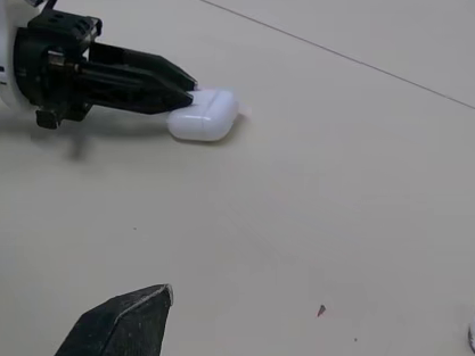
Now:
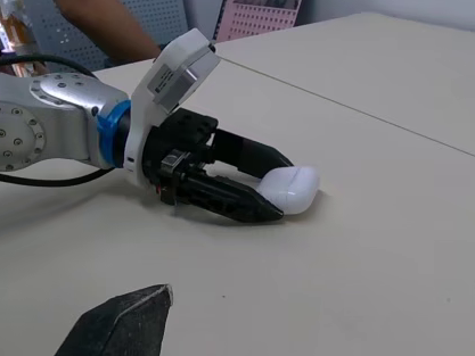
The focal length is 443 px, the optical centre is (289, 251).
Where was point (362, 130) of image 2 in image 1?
[288, 51]
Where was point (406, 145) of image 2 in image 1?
[332, 66]
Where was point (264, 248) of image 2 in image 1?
[179, 174]
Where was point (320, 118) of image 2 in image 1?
[244, 39]
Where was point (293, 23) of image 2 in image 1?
out of view
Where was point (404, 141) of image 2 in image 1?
[331, 62]
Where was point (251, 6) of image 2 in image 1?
out of view
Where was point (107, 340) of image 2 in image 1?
on the gripper
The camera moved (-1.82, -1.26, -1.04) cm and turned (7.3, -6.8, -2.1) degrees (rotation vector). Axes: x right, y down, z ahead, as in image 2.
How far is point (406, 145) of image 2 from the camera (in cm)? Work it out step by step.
In image 1: (332, 66)
Lens distortion: small
Without the rotation = (332, 66) rotated by (-7.3, 6.8, 2.1) degrees = (389, 129)
Disparity in x = 389 - 406 = -17 px
Pixels from centre = 389 - 289 = 100 px
Depth = (focal length * move right - pixels from centre * move ahead) / disparity = (443 * (-1.82) - 100 * (-1.04)) / (-17) = (-806.26 - (-104)) / (-17) = -702.26 / (-17) = 41.3 cm
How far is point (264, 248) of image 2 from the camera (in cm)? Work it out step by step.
In image 1: (179, 174)
Lens distortion: small
Without the rotation = (179, 174) rotated by (-7.3, 6.8, 2.1) degrees = (236, 229)
Disparity in x = 236 - 264 = -28 px
Pixels from centre = 236 - 289 = -53 px
Depth = (focal length * move right - pixels from centre * move ahead) / disparity = (443 * (-1.82) - (-53) * (-1.04)) / (-28) = (-806.26 - 55.12) / (-28) = -861.38 / (-28) = 30.8 cm
